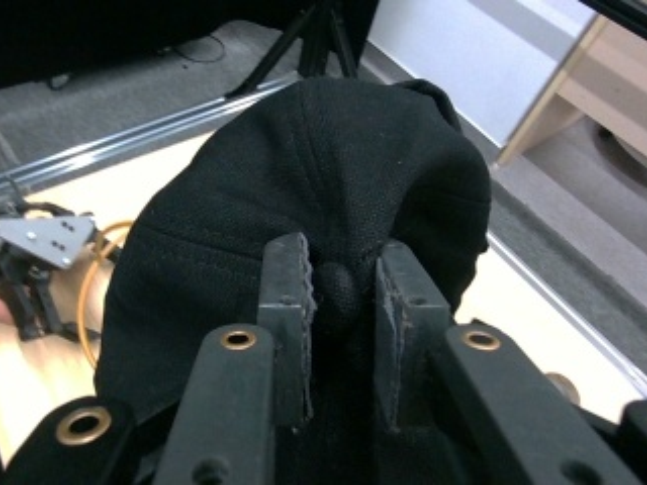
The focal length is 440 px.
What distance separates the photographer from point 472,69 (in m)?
1.546

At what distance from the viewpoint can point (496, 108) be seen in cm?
155.0

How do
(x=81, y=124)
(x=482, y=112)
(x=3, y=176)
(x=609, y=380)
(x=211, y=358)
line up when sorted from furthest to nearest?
(x=482, y=112) > (x=81, y=124) > (x=3, y=176) > (x=609, y=380) > (x=211, y=358)

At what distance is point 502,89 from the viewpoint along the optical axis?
150.1cm

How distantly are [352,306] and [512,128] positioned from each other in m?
1.627

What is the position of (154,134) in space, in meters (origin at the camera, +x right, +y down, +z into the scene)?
(-0.574, -0.368, 1.454)

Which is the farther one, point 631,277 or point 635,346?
point 631,277

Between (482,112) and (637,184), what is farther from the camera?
(637,184)

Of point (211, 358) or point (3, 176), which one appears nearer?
point (211, 358)

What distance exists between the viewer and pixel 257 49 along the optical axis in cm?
184.2

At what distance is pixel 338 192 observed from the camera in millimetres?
112

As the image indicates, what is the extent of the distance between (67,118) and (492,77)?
4.718 ft

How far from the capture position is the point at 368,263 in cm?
10.0

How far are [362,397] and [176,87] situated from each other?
5.671 feet

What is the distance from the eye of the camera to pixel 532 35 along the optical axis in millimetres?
1347

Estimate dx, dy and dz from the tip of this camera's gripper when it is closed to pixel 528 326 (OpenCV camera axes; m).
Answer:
(0.252, 0.098, 0.448)

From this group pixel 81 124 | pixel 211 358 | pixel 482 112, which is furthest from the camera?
pixel 482 112

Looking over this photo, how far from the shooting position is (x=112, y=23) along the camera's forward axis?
1439 millimetres

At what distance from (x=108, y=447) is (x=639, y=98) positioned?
5.075 ft

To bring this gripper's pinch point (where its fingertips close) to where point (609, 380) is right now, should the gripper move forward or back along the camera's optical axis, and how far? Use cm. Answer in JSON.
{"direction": "forward", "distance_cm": 42.6}

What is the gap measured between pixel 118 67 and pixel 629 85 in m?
1.672

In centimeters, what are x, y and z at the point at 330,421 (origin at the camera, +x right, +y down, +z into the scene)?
(0.1, 4.1, 10.0)

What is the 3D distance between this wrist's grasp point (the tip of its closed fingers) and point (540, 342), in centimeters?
52.4

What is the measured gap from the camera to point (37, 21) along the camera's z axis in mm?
1279

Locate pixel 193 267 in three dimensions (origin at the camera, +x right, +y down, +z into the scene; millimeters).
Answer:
(-35, 7, 116)

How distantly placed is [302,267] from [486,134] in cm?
169.0

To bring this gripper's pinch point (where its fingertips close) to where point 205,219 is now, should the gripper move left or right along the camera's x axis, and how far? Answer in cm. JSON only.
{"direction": "left", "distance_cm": 3.4}
